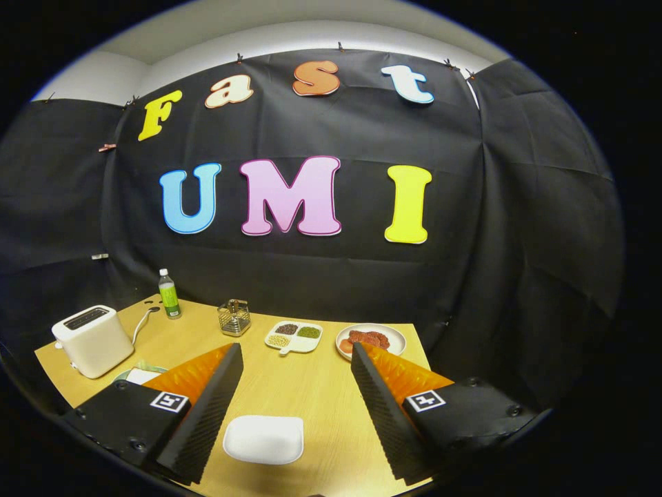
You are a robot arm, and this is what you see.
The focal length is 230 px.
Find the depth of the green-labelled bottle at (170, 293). 64cm
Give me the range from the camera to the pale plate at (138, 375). 29cm
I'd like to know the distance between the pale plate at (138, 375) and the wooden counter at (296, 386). 38cm
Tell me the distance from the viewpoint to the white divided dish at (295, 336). 60cm
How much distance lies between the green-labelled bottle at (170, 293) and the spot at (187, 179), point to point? 53cm
